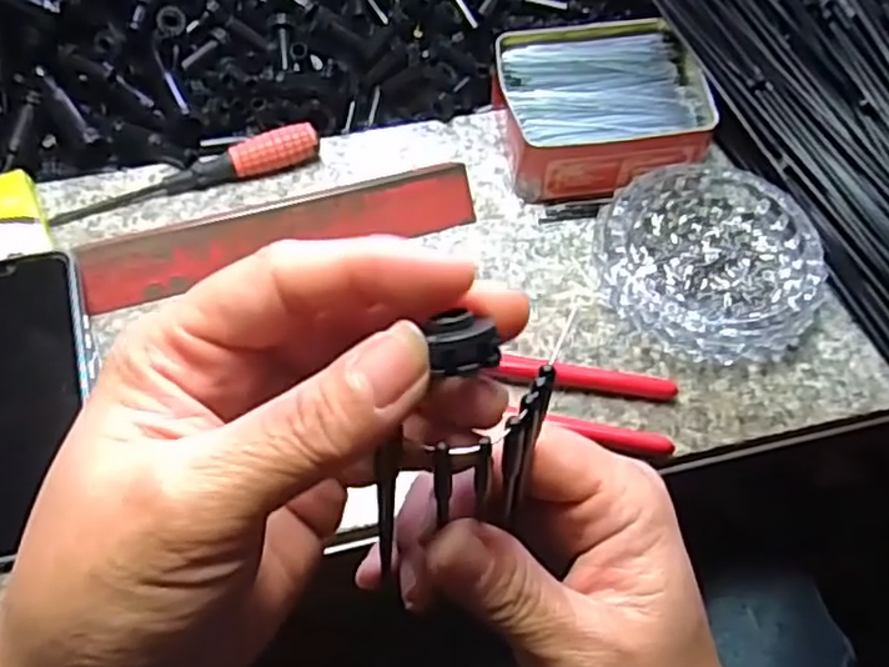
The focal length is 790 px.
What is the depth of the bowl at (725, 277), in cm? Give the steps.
Edge pixels: (593, 264), (825, 264)
Physical size ≈ 13.1 cm
Size in the image = 825 - 593 = 232 px
Depth = focal length * physical size / size in the image = 790 * 13.1 / 232 = 44.6 cm
